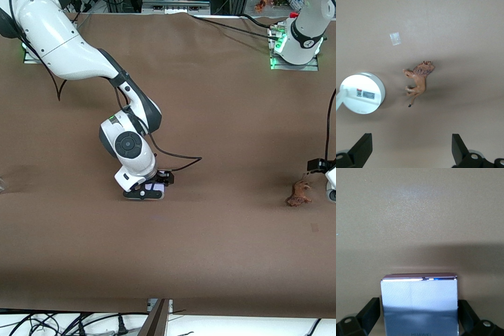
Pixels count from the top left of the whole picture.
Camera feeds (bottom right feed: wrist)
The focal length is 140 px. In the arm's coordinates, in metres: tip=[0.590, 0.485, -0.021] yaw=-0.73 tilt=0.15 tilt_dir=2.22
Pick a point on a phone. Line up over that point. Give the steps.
Phone: pixel (419, 304)
Spot straight below the gripper: (421, 301)
Offset right in the picture ~ 0.006 m
Offset up in the picture ~ 0.012 m (measured in the arm's xy plane; from this camera angle, the point appears below the landing spot)
Picture right, in the arm's axes = (cos(yaw), sin(yaw)) = (cos(-0.73), sin(-0.73)) = (0.745, -0.667)
Picture up, in the arm's axes = (-sin(yaw), cos(yaw)) = (0.667, 0.745)
Move = offset right * picture right + offset up * picture up = 0.006 * (0.745, -0.667) + 0.012 * (0.667, 0.745) = (0.012, 0.005) m
Goal = tip + move = (0.590, 0.485) + (0.012, 0.005) = (0.602, 0.490) m
Distance to move = sqrt(0.012**2 + 0.005**2) = 0.013 m
Already lined up (within 0.02 m)? 0.013 < 0.02, so yes
